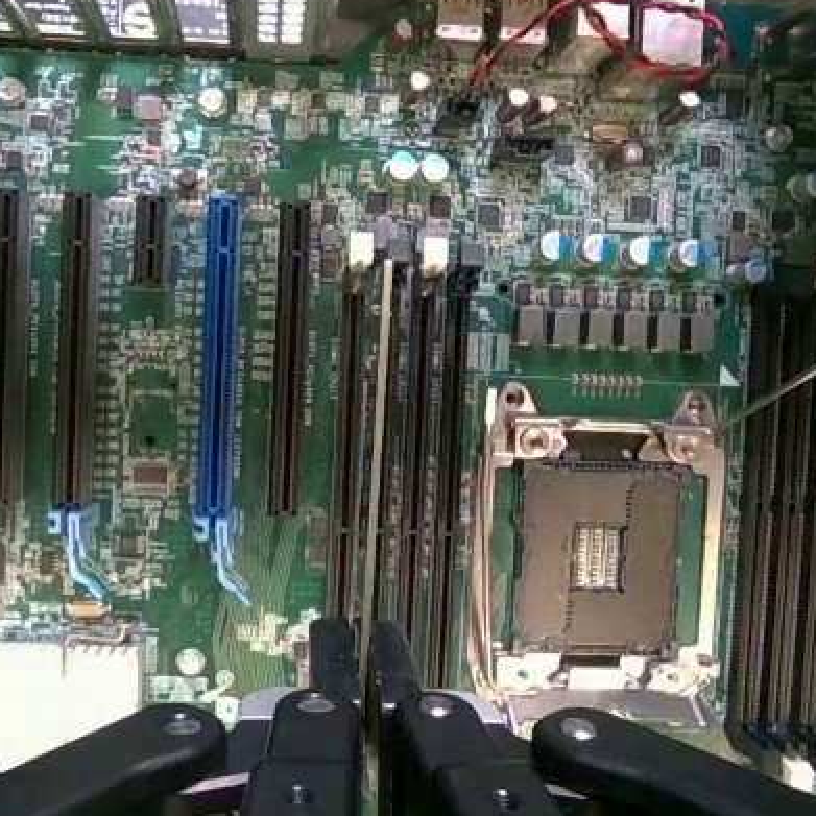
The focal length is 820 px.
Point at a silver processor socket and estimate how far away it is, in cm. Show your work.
Position in the image: (602, 529)
Endpoints: (599, 688), (609, 419)
Size in pixels = √((609 − 599)² + (688 − 419)²) = 269 px
Real size ≈ 8.1 cm
Distance = focal length × real size / size in pixels = 820 × 8.1 / 269 = 24.7 cm
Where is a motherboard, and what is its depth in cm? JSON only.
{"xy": [145, 466], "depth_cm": 23.9}
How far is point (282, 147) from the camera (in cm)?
23.8
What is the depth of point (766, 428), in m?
0.243
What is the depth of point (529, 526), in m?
0.244
